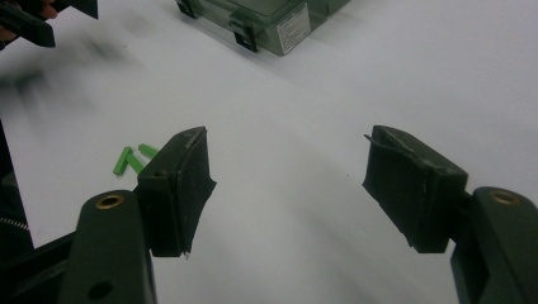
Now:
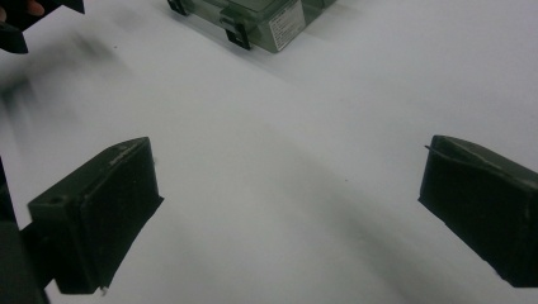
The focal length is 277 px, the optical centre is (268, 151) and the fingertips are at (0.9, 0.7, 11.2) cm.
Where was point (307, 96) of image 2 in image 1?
[311, 97]
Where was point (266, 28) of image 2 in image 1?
[273, 32]
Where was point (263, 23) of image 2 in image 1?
[271, 27]
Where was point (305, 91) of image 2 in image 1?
[309, 92]
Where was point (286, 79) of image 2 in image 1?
[291, 80]
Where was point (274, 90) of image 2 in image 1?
[280, 90]
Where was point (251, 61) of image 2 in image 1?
[258, 63]
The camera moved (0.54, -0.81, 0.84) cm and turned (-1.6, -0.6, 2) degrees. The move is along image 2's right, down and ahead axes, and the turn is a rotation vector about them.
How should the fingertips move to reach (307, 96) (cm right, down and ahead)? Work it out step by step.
In image 1: (311, 97)
Lens distortion: small
With the camera's turn undone = (311, 97) rotated by (1.6, 0.6, -2) degrees = (312, 87)
Disparity in y = 87 - 96 = -9 px, too small to triangulate
Depth ≈ 20.0 cm
Right of the camera = (x - centre x) * depth / focal length = (307 - 268) * 20.0 / 277 = 2.8 cm
Down from the camera = (y - centre y) * depth / focal length = (96 - 151) * 20.0 / 277 = -4.0 cm
Offset = (right, down, depth) - fingertips = (2.8, -4.0, 20.0) - (0.9, 0.7, 11.2) = (1.9, -4.7, 8.8) cm
Between the fingers? no
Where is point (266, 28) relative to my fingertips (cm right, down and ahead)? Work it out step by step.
In image 1: (273, 32)
Lens distortion: small
With the camera's turn undone = (273, 32) rotated by (1.6, 0.6, -2) degrees = (272, 23)
Disparity in x = 272 - 266 = 6 px, too small to triangulate
Depth ≈ 21.1 cm
Right of the camera = (x - centre x) * depth / focal length = (266 - 268) * 21.1 / 277 = -0.2 cm
Down from the camera = (y - centre y) * depth / focal length = (28 - 151) * 21.1 / 277 = -9.4 cm
Offset = (right, down, depth) - fingertips = (-0.2, -9.4, 21.1) - (0.9, 0.7, 11.2) = (-1.1, -10.1, 9.9) cm
Between the fingers? no
